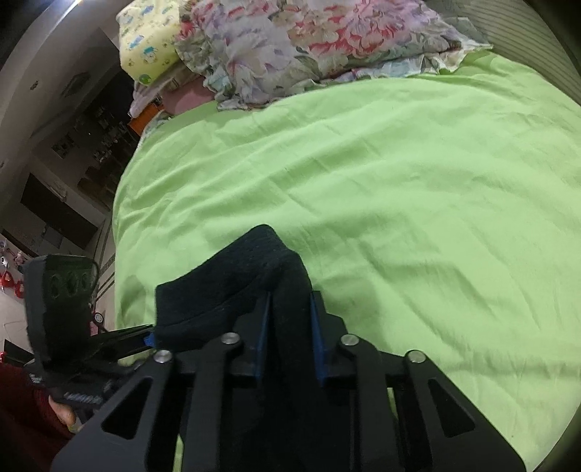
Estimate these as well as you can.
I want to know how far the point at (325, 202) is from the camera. 16.0 centimetres
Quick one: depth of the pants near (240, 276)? 12.4 centimetres
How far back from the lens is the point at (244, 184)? 21.6 centimetres
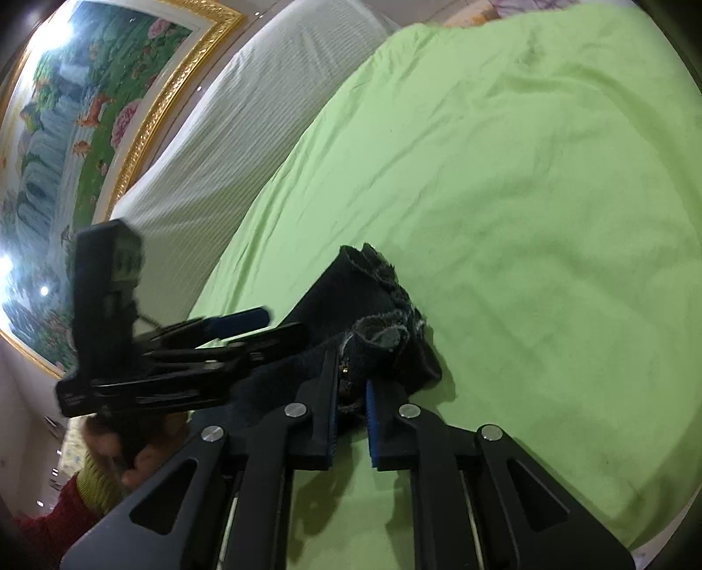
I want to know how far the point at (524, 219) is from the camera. 11.5 centimetres
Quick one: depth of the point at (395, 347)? 10.9 centimetres
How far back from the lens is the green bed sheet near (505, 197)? 12.9 centimetres
